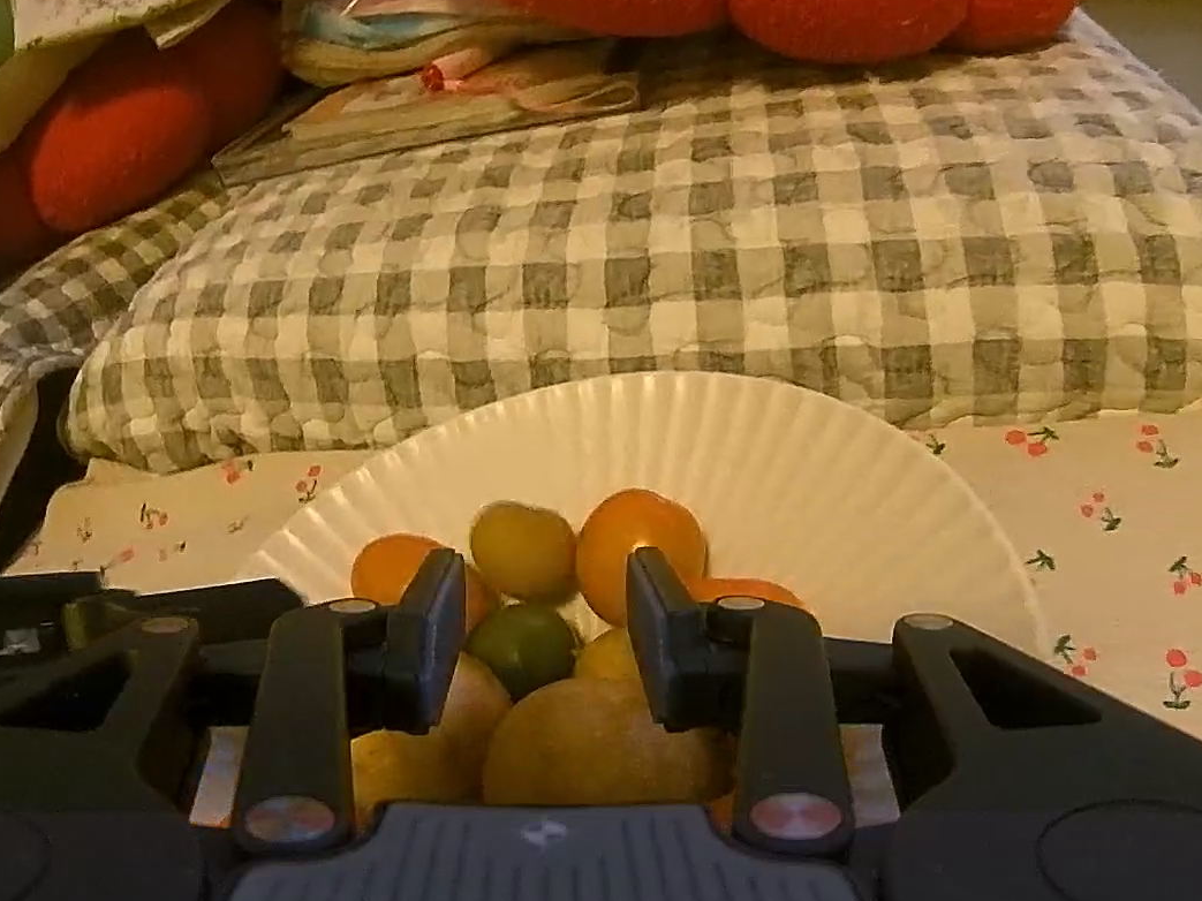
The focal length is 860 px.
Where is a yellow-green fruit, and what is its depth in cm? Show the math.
Location: (522, 550)
Endpoints: (523, 504), (523, 602)
Size in pixels = 602 - 504 = 98 px
Physical size: about 2.6 cm
Distance = focal length * physical size / size in pixels = 860 * 2.6 / 98 = 22.8 cm
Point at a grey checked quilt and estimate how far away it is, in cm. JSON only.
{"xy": [779, 279], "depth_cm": 27.3}
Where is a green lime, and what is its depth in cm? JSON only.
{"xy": [520, 648], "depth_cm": 20.0}
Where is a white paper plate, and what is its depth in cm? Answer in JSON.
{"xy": [664, 417], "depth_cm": 24.5}
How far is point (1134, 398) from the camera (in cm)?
23.1
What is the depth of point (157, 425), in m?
0.36
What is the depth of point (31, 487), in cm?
37.3
